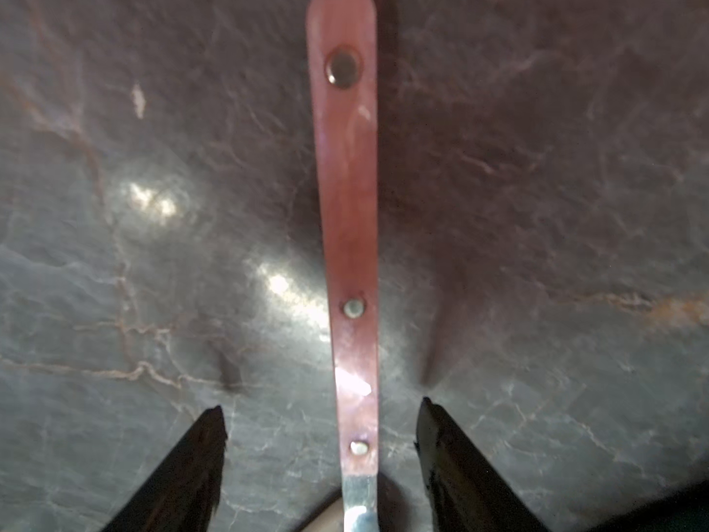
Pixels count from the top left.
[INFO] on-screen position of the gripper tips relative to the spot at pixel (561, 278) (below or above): below
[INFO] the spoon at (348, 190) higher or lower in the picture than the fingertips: higher
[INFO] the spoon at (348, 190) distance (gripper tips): 66 mm
